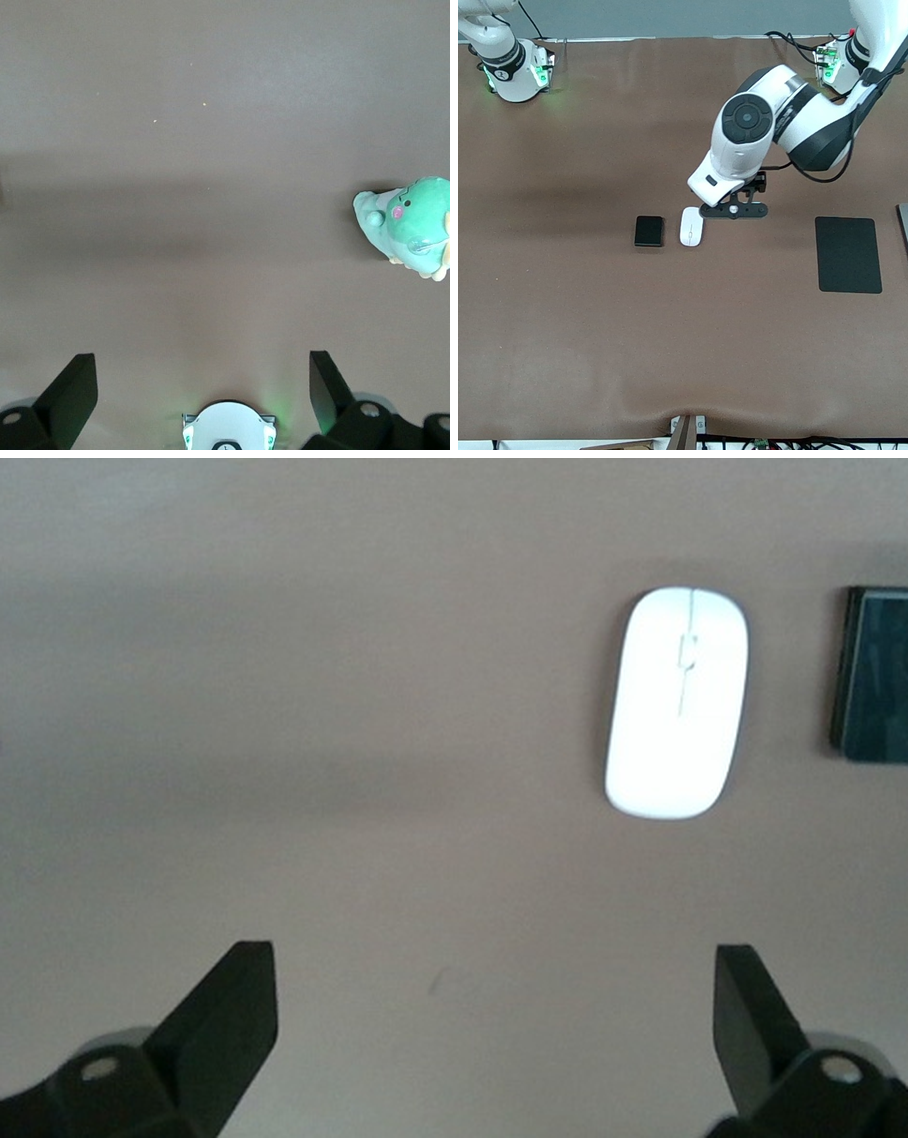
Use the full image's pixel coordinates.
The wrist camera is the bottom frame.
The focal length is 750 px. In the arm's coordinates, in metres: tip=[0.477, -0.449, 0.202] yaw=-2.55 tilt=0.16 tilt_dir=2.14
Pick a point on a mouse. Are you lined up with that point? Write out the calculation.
Mouse: at (679, 701)
Where the gripper would land: (521, 726)
Gap right in the picture ~ 0.074 m
Gap up in the picture ~ 0.017 m
Picture right, in the arm's axes = (cos(yaw), sin(yaw)) = (cos(-2.55), sin(-2.55)) = (-0.830, -0.558)
Picture up, in the arm's axes = (-sin(yaw), cos(yaw)) = (0.558, -0.830)
Move = gap right * picture right + gap up * picture up = 0.074 * (-0.830, -0.558) + 0.017 * (0.558, -0.830) = (-0.052, -0.055) m
Goal = tip + move = (0.477, -0.449) + (-0.052, -0.055) = (0.425, -0.504) m
Distance to move = sqrt((-0.052)**2 + (-0.055)**2) = 0.076 m
Lined up (within 0.02 m)? 0.076 >= 0.02, so no
